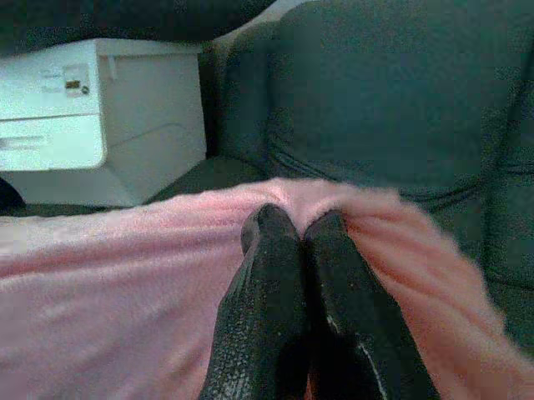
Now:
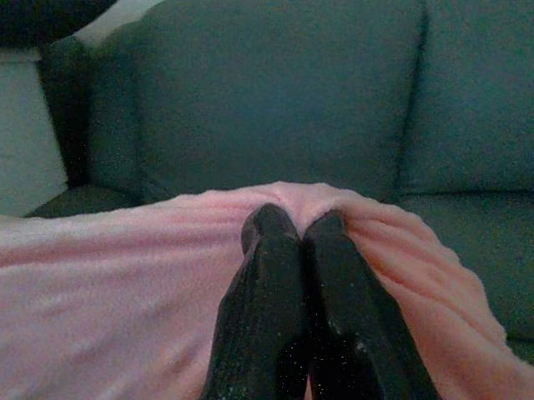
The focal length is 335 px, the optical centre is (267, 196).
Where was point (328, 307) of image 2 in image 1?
on the gripper
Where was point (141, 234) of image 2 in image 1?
moved
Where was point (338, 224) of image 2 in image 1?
on the gripper
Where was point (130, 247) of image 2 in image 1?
moved
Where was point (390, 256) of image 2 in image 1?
moved
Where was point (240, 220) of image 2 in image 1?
moved
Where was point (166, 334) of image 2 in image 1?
moved
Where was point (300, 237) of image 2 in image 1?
on the gripper
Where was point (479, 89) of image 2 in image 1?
out of view
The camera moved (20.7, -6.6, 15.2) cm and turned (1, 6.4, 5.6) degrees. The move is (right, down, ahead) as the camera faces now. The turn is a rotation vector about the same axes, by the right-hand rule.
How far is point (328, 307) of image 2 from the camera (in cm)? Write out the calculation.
Match in image 1: it moves with the camera, so can't triangulate
Depth by eye ≈ 6.0 cm
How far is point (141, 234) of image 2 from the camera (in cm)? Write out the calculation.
Match in image 1: it moved, so can't triangulate
Depth by eye ≈ 10.9 cm
